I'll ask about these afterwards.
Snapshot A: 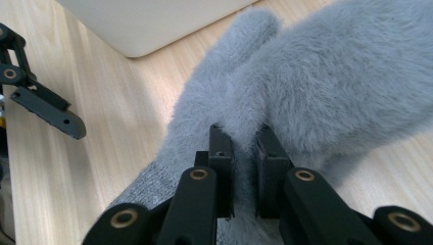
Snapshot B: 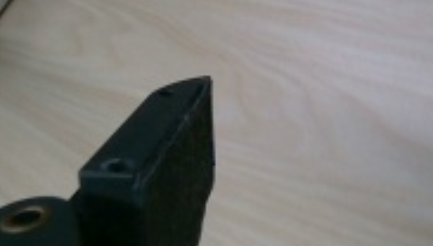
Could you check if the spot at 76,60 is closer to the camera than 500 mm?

yes

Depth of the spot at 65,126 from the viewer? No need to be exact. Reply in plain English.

About 298 mm from the camera.

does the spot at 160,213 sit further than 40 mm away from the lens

yes

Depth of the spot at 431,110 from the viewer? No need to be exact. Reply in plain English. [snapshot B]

Approximately 173 mm.

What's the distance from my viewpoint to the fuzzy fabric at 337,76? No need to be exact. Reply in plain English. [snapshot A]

Its depth is about 89 mm.

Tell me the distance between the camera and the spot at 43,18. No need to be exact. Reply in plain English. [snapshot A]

The camera is 270 mm from the spot at 43,18.

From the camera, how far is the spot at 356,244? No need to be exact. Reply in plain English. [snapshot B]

It's 173 mm away.

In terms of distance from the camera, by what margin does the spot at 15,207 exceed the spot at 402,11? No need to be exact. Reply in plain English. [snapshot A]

It's 111 mm farther away.

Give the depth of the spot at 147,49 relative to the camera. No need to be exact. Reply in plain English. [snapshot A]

Depth: 209 mm.

